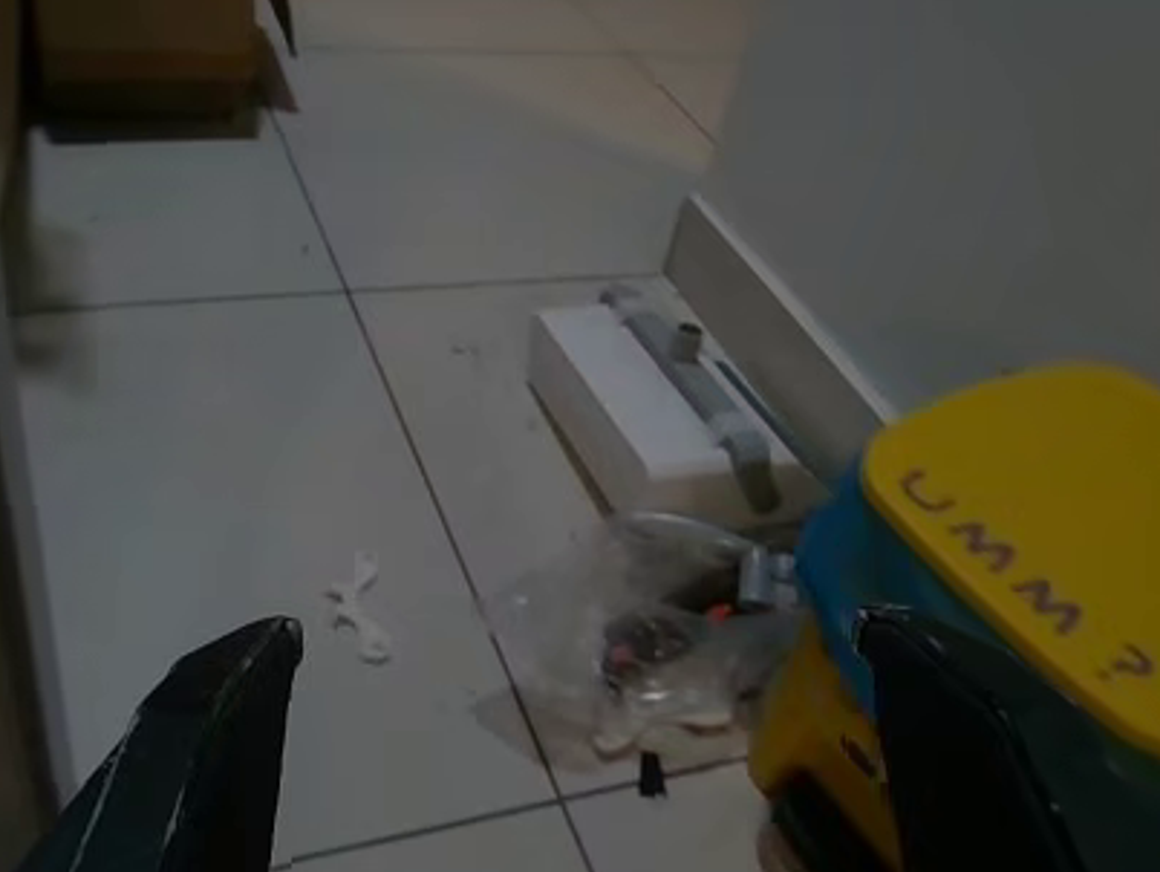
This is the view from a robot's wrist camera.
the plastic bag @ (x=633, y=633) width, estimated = 0.226 metres
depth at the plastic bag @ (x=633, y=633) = 0.905 metres
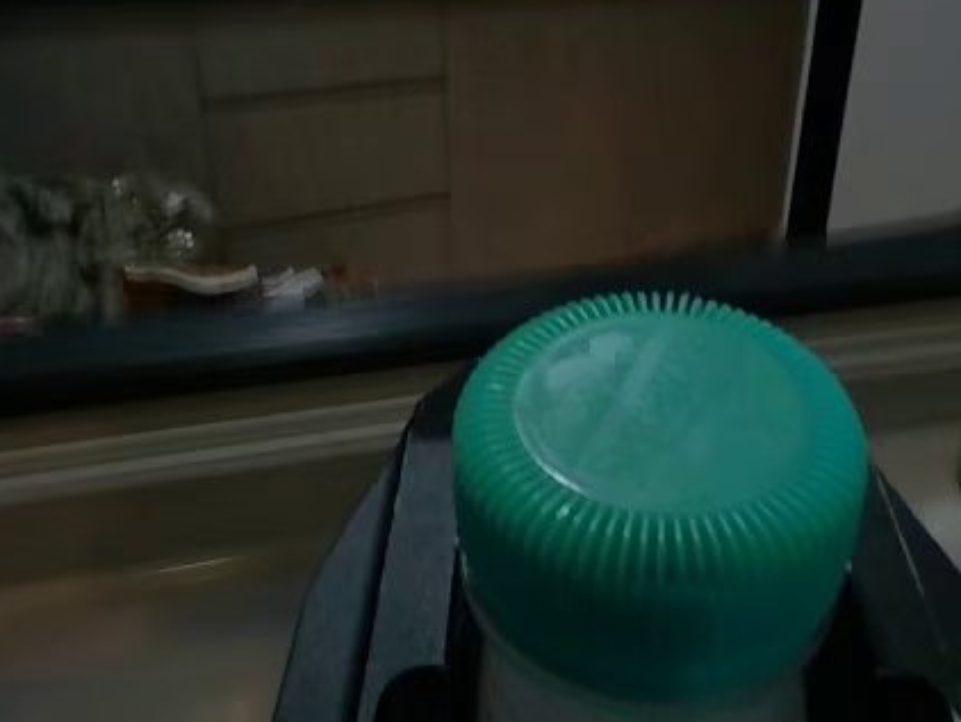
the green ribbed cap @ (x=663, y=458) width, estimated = 0.029 metres
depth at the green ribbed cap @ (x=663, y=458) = 0.064 metres
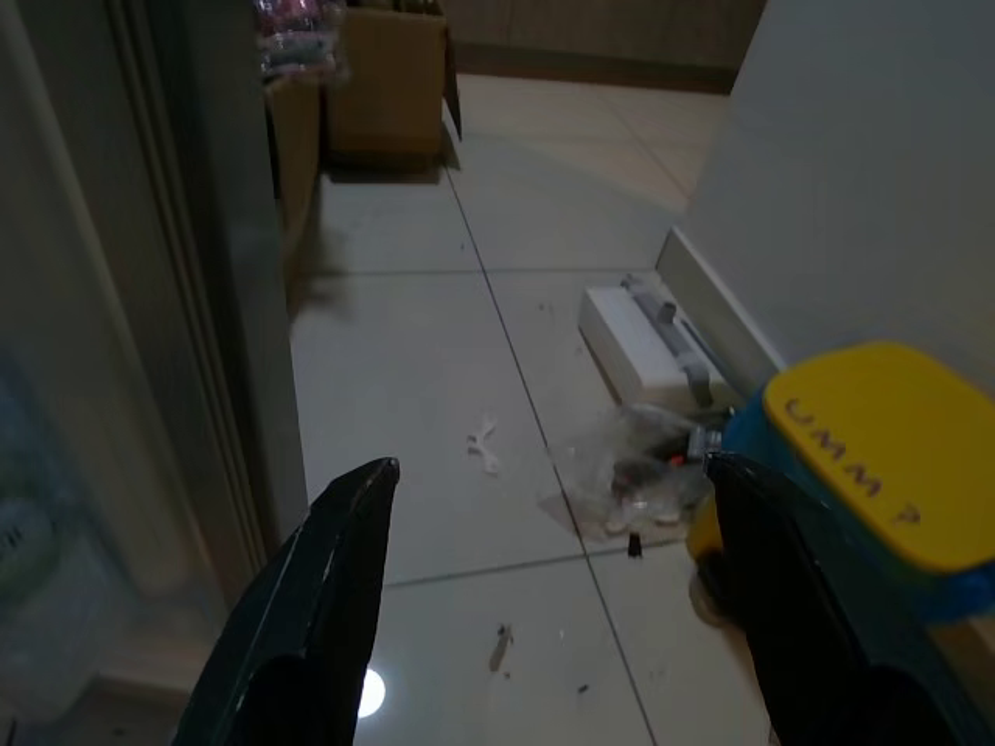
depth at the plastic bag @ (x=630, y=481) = 0.896 metres
